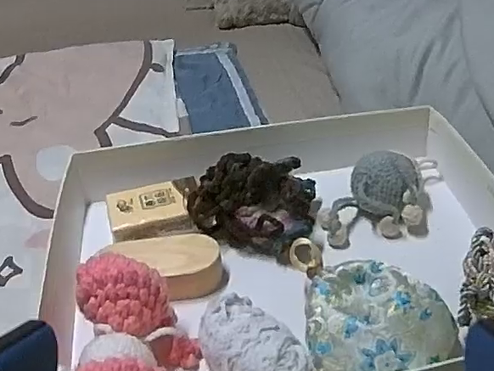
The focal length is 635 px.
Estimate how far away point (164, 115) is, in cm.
63.3
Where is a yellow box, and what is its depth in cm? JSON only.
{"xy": [147, 213], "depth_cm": 46.8}
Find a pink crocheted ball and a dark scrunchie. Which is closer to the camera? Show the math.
Pink crocheted ball: at (121, 289), depth ≈ 34.9 cm
Dark scrunchie: at (253, 194), depth ≈ 45.5 cm
Comparison: 34.9 < 45.5
Closer to the camera: pink crocheted ball
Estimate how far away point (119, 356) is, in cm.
31.9
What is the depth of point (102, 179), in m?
0.52
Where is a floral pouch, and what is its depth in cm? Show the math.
Pixel: (377, 328)
Endpoints: (305, 332), (444, 302)
Size in pixels = √((444 − 305)² + (332 − 302)²) = 142 px
Actual size ≈ 8.5 cm
Distance = focal length × actual size ÷ size in pixels = 635 × 8.5 ÷ 142 = 38.0 cm
